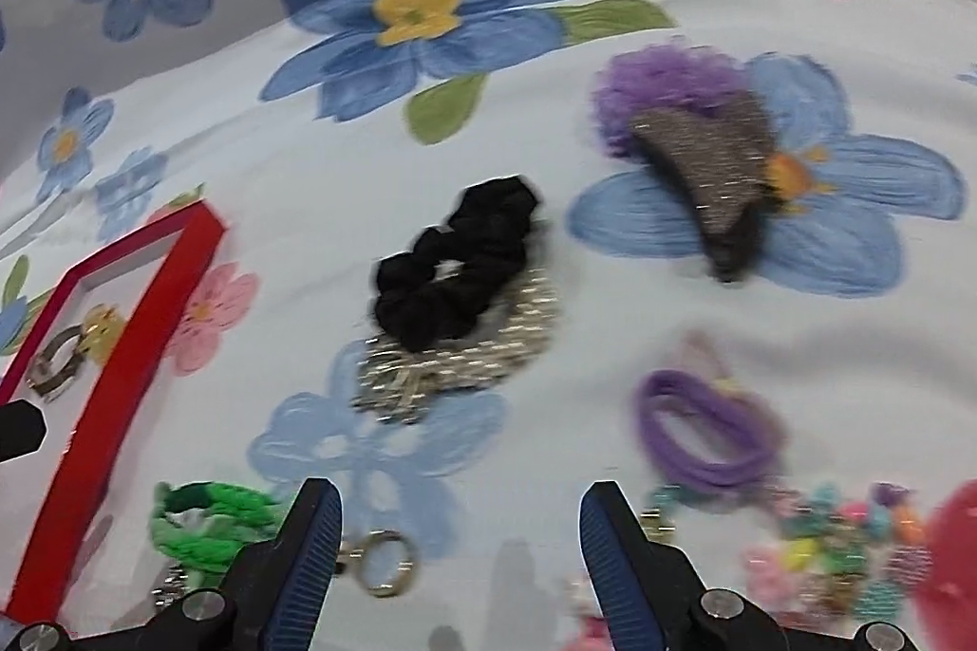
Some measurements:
Thinking about their actual sizes, which is smaller, the purple scrunchie seen at (751,437) or the black scrunchie seen at (423,309)?
(A) the black scrunchie
(B) the purple scrunchie

(B)

compared to the black scrunchie seen at (423,309), is the purple scrunchie seen at (751,437) farther from or closer to the camera?
(A) farther
(B) closer

(B)

In this photo, would you say the purple scrunchie seen at (751,437) is down or up from the black scrunchie seen at (423,309)?
(A) up
(B) down

(B)

In relation to the purple scrunchie seen at (751,437), is the black scrunchie seen at (423,309) right or left in the image?
(A) right
(B) left

(B)

